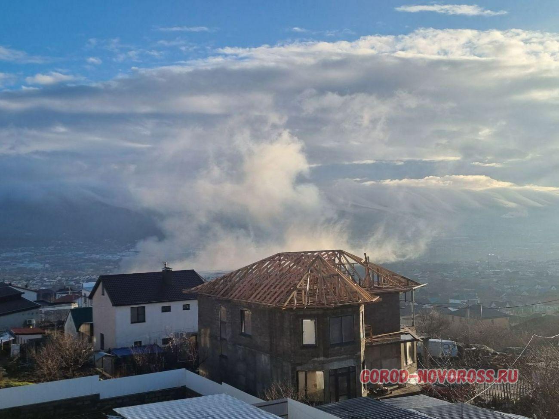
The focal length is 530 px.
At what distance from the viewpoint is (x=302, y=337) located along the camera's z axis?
2764 centimetres

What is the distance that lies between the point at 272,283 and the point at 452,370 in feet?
36.5

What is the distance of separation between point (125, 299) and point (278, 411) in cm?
2644

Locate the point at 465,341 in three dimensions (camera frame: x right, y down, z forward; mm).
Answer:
(18836, 13401, 53688)

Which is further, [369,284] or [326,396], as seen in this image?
[369,284]

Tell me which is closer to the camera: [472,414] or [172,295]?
[472,414]

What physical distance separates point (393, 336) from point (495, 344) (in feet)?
110

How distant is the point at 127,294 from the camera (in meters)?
44.6

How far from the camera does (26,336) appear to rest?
45.1m

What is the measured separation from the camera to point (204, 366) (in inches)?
1382

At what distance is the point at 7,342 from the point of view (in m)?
44.2

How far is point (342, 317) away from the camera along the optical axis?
28062 mm

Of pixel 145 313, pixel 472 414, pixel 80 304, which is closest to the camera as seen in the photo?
pixel 472 414

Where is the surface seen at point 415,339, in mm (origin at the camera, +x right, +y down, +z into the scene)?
(8746, 8372, 34094)

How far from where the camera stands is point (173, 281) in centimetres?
4822

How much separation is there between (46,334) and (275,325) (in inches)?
1005

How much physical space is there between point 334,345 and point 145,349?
18.1m

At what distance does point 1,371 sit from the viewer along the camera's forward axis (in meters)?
35.4

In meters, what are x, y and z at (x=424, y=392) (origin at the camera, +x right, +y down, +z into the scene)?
(8.43, 10.65, 30.73)

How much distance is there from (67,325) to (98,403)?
24.4 meters

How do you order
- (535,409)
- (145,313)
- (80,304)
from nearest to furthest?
(535,409)
(145,313)
(80,304)

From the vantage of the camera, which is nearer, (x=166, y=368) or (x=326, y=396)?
(x=326, y=396)

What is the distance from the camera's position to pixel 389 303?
114ft
